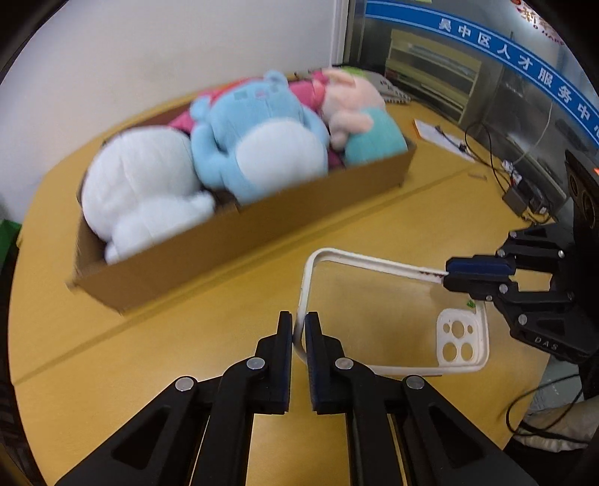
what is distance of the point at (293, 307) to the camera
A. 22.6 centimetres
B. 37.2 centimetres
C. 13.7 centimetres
A
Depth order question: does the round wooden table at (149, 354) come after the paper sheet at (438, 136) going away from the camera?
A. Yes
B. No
B
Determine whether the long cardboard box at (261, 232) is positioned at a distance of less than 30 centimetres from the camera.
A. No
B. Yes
B
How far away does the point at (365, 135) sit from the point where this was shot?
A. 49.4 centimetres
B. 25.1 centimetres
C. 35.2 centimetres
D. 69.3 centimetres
B
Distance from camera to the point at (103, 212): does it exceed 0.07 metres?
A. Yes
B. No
A
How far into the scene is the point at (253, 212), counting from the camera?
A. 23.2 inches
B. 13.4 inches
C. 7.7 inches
C
